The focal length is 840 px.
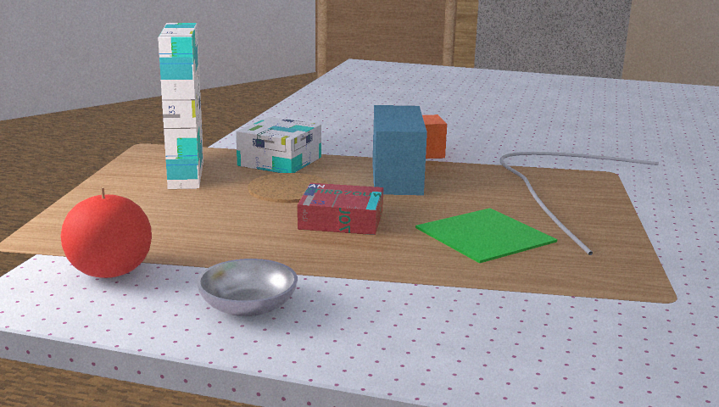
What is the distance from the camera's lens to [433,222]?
901 mm

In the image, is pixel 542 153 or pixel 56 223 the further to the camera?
pixel 542 153

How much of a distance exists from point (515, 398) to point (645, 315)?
0.187m

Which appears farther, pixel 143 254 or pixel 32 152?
pixel 32 152

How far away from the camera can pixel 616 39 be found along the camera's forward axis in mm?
2237

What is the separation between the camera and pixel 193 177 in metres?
0.988

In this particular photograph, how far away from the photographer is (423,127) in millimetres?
980

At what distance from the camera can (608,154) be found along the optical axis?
116.0cm

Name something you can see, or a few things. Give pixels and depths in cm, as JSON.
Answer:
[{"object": "bowl", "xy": [247, 286], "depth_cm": 74.5}]

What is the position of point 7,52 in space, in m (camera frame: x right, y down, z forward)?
(-1.664, -0.711, 3.973)

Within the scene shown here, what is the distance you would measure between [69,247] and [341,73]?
38.10 inches

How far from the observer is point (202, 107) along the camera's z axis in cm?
436.4

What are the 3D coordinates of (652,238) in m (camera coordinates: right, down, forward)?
(0.307, 0.037, 0.881)

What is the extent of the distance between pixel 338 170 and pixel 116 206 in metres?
0.382

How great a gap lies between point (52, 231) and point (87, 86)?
363.9cm

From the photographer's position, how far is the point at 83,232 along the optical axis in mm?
726

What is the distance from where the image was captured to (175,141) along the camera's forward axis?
3.182 ft

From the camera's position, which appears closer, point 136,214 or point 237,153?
point 136,214
